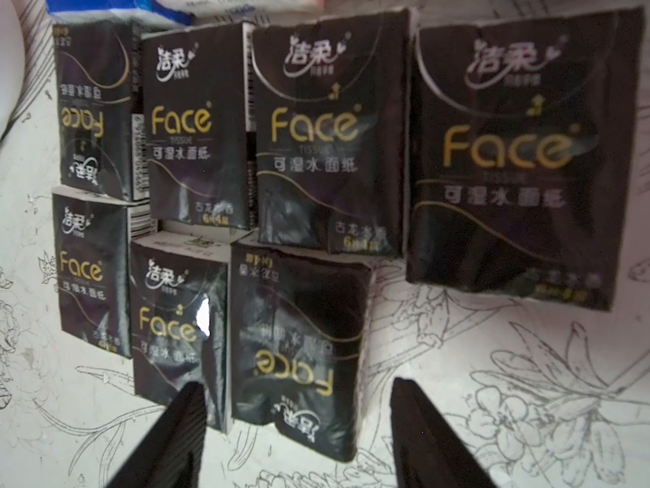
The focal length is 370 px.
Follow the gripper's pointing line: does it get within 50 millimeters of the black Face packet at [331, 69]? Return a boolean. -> false
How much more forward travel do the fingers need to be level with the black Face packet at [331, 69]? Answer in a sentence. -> Moving straight along its axis, the tool tip reaches the level of the black Face packet at [331, 69] after 43 millimeters.
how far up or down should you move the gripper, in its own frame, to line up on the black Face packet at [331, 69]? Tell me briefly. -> It's 71 millimeters up in the gripper's frame.
